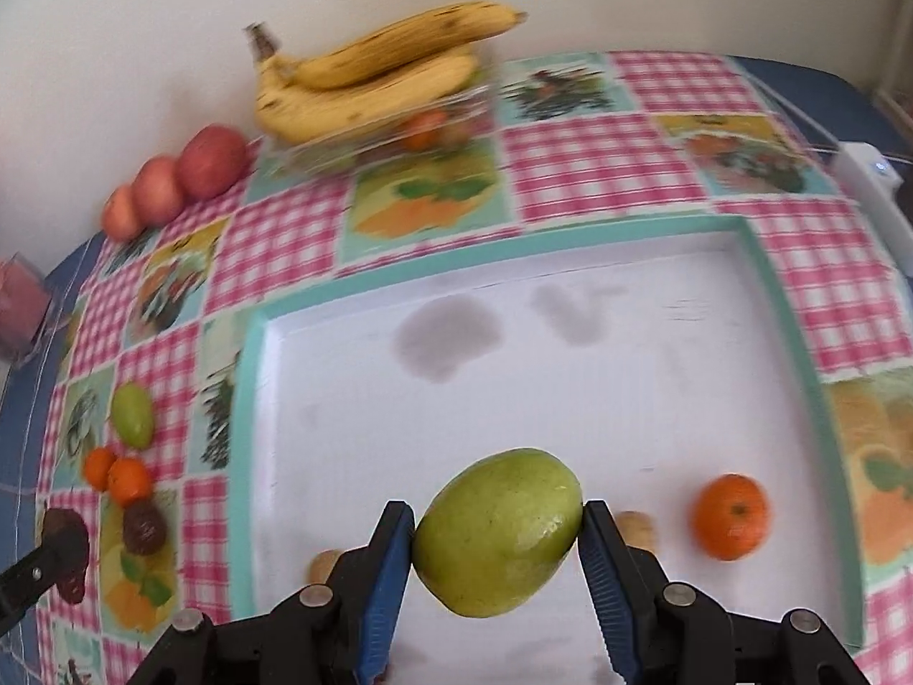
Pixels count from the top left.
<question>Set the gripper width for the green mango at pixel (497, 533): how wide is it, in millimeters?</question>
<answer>The span of the green mango at pixel (497, 533) from edge to edge is 50 mm.</answer>
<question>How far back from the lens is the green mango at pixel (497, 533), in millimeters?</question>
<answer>The distance from the camera to the green mango at pixel (497, 533) is 104 mm.</answer>
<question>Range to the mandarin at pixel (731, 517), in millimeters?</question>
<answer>The mandarin at pixel (731, 517) sits 153 mm from the camera.</answer>
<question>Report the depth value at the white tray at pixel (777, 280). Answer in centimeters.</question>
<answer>Looking through the camera, the white tray at pixel (777, 280) is about 18.4 cm away.</answer>
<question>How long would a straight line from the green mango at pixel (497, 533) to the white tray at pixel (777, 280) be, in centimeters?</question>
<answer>Straight-line distance, the green mango at pixel (497, 533) to the white tray at pixel (777, 280): 18.9 cm.</answer>
